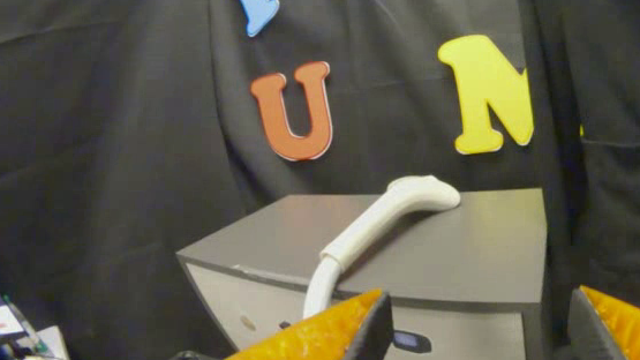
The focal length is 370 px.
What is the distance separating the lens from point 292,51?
1011 mm

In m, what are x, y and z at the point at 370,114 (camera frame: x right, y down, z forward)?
(0.127, -0.190, 0.938)

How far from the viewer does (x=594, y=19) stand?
0.271 metres

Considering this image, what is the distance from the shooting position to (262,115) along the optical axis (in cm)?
113.1

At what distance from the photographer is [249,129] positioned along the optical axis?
1155 mm

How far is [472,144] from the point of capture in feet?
2.669

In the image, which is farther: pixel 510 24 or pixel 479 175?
pixel 479 175

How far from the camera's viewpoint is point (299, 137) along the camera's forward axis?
42.36 inches

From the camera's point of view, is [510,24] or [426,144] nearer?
[510,24]

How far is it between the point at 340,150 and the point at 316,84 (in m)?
0.215

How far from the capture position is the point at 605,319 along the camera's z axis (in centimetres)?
9.5

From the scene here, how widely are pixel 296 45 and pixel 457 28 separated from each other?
18.00 inches

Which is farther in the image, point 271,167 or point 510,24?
point 271,167

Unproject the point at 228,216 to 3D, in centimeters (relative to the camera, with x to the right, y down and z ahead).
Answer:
(-31.9, 13.8, 122.6)

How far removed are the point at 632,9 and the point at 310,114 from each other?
862 mm

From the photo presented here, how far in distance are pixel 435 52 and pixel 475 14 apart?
5.63 inches

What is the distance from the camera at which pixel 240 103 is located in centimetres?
114.7

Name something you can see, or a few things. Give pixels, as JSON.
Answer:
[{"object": "black cloth wall", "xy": [110, 76]}, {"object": "grey box-shaped cabinet", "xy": [445, 307]}, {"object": "small dark oval handle", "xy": [411, 340]}]
